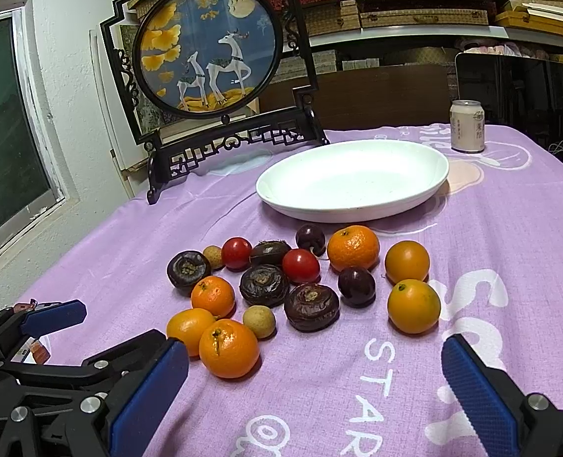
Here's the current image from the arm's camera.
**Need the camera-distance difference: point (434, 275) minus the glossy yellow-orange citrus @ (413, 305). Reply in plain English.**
The range offset of point (434, 275) beyond the glossy yellow-orange citrus @ (413, 305) is 5.4 cm.

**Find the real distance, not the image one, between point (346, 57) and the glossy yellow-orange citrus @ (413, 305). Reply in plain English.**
A string stretched from point (346, 57) to the glossy yellow-orange citrus @ (413, 305) would measure 128.7 cm.

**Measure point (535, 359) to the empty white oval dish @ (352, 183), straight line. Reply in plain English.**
Measured point to point, point (535, 359) and the empty white oval dish @ (352, 183) are 32.6 cm apart.

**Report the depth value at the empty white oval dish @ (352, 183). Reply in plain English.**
Measured from the camera, the empty white oval dish @ (352, 183) is 41.4 cm away.

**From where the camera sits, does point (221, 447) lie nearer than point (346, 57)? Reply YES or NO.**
YES

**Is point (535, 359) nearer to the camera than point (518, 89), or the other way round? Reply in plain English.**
Looking at point (518, 89) and point (535, 359), what sits nearer the lens is point (535, 359).

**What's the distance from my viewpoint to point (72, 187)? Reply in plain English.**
The distance between the lens and point (72, 187) is 120.7 cm.

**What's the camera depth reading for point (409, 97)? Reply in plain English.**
Relative to the camera, point (409, 97) sits at a depth of 106.9 cm.

